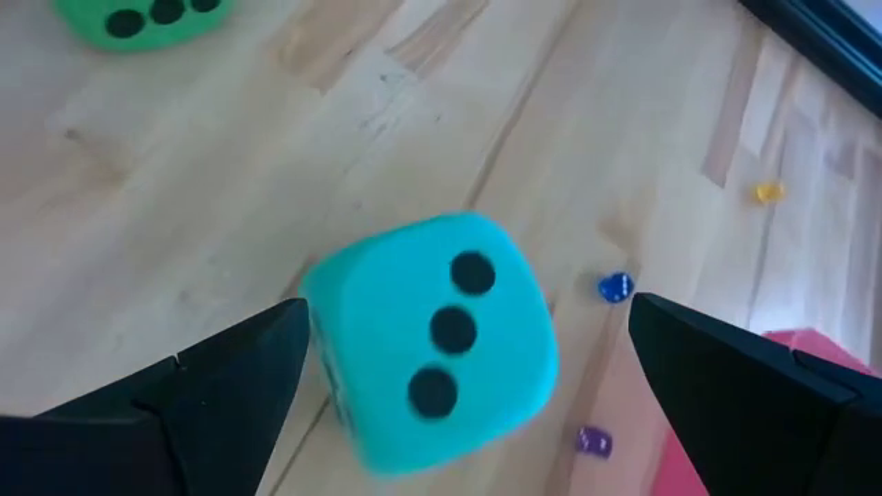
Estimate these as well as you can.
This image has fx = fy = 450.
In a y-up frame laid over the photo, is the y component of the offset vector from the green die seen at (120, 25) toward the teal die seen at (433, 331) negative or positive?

negative

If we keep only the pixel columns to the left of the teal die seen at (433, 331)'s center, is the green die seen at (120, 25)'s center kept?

yes

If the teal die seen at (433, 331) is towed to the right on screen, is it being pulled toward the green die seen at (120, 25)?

no

